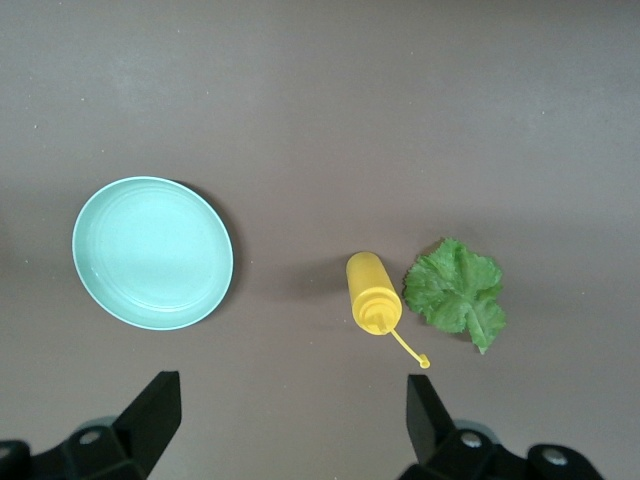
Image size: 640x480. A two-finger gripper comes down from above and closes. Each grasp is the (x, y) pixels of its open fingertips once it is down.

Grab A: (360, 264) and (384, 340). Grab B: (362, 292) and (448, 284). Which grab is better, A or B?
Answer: A

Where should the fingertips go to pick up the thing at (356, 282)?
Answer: [[342, 312], [407, 292]]

